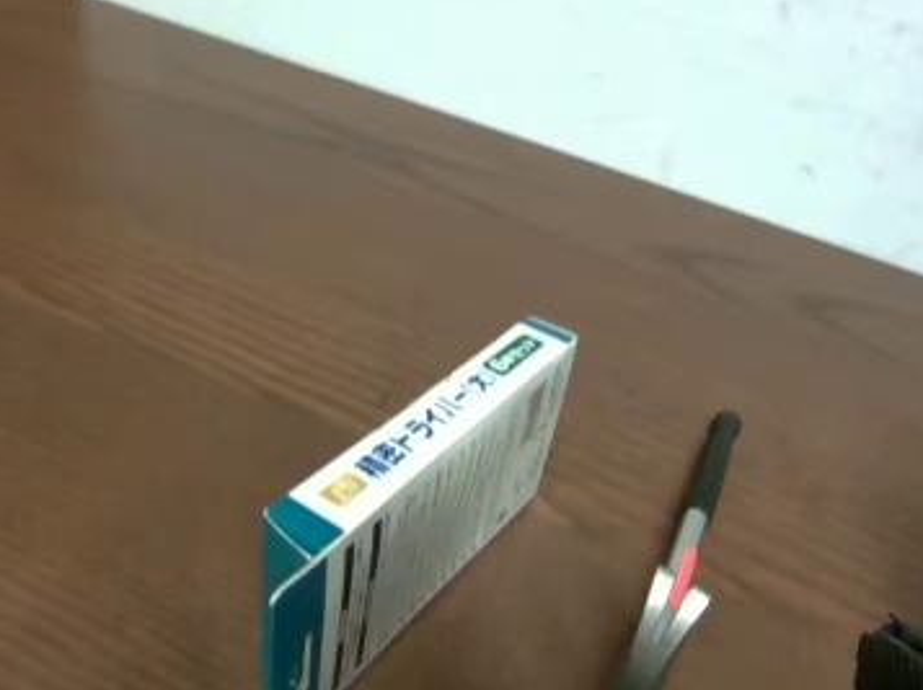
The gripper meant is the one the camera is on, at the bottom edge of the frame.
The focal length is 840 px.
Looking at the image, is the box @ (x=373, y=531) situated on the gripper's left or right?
left
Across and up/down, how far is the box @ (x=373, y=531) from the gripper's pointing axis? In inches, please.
left: 0.7 inches, down: 2.4 inches
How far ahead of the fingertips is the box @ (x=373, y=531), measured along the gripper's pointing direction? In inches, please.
4.3 inches
